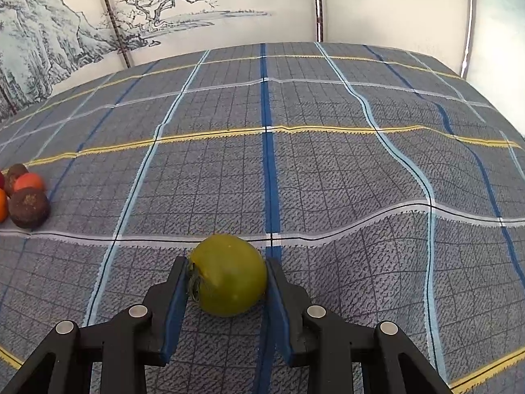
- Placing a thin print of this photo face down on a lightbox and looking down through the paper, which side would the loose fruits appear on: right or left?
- Right.
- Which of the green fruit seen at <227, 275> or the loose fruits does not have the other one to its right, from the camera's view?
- The green fruit.
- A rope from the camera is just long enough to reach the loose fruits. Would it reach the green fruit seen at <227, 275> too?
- Yes.
